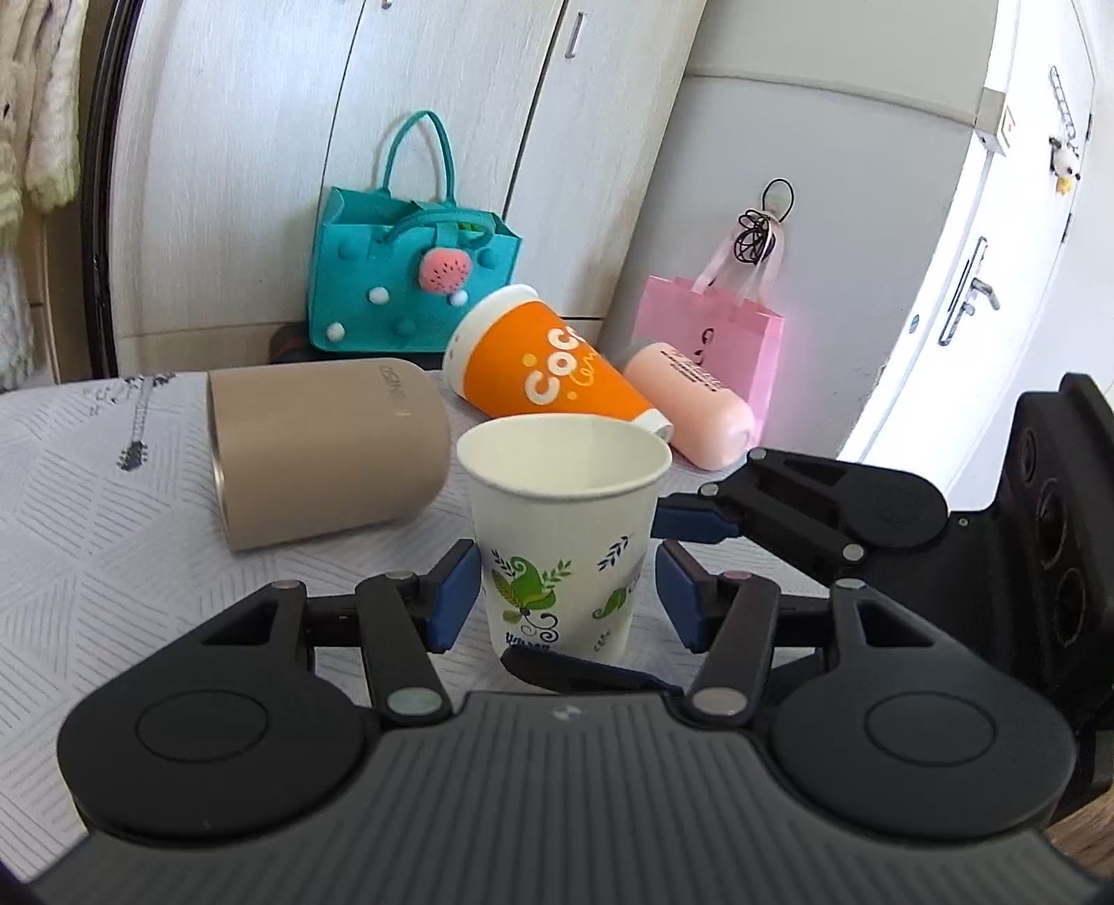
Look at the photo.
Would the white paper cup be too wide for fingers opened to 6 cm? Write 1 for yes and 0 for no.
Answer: 0
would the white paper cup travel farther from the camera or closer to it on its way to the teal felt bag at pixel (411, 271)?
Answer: farther
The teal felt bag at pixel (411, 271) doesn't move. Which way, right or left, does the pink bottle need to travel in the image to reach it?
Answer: left
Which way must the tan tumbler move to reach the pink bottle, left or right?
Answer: right
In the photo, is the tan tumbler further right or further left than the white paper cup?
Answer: left
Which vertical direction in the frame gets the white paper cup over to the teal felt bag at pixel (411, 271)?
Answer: up
